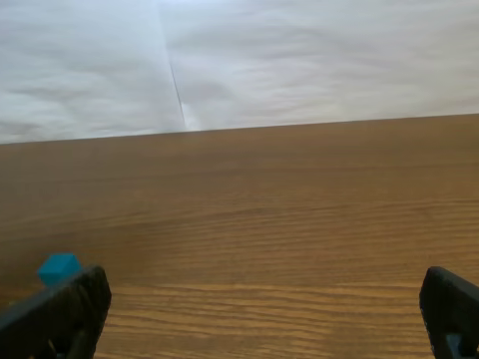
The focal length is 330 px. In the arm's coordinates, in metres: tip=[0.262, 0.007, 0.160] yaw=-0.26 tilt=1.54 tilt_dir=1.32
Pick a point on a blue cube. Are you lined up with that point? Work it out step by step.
Blue cube: pixel (59, 268)
Spot straight below the gripper: below the image
Error right in the image: about -0.227 m
Error up in the image: about 0.166 m
Image right, in the arm's axes = (cos(yaw), sin(yaw)) = (cos(-0.26), sin(-0.26)) = (0.966, -0.257)
Image up, in the arm's axes = (-sin(yaw), cos(yaw)) = (0.257, 0.966)
Move = error right * image right + error up * image up = -0.227 * (0.966, -0.257) + 0.166 * (0.257, 0.966) = (-0.177, 0.219) m
Goal = tip + move = (0.262, 0.007) + (-0.177, 0.219) = (0.085, 0.226) m
Distance to move = sqrt((-0.177)^2 + 0.219^2) = 0.282 m
Lined up (within 0.02 m)? 0.282 >= 0.02, so no
